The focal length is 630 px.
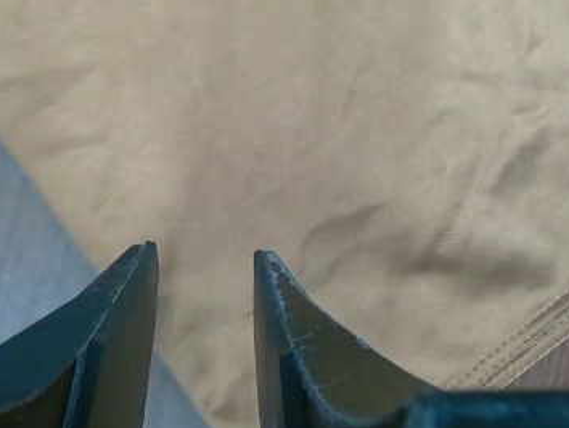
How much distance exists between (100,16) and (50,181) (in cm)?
6.1

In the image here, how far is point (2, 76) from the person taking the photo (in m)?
0.212

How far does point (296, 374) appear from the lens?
80 millimetres

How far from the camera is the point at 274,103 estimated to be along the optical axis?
0.229m

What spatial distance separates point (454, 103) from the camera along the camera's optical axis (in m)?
0.243

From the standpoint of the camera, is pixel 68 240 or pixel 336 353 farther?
pixel 68 240

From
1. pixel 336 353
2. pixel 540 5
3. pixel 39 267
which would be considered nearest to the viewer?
pixel 336 353

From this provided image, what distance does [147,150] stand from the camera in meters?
0.222

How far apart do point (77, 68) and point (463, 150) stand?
14.8 cm

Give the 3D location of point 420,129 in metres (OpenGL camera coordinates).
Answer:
(0.051, 0.032, -0.241)

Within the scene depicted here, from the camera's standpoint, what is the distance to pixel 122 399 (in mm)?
104

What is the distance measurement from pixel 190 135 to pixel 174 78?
0.022m

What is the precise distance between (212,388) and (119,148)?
9.5cm

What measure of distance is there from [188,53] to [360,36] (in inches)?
2.56

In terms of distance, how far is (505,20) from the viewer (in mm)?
244

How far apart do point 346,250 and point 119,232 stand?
0.084 meters

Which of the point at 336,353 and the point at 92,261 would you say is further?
the point at 92,261

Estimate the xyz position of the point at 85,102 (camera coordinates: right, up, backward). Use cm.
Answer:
(-7.1, 4.0, -21.7)

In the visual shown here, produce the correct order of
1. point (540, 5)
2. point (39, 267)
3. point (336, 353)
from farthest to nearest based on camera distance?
point (540, 5) → point (39, 267) → point (336, 353)

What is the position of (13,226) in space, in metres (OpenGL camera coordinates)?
(-0.097, -0.004, -0.218)

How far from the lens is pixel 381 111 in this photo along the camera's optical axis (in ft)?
0.780

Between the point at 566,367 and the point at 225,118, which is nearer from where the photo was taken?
the point at 225,118

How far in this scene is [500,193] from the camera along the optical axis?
0.818 ft
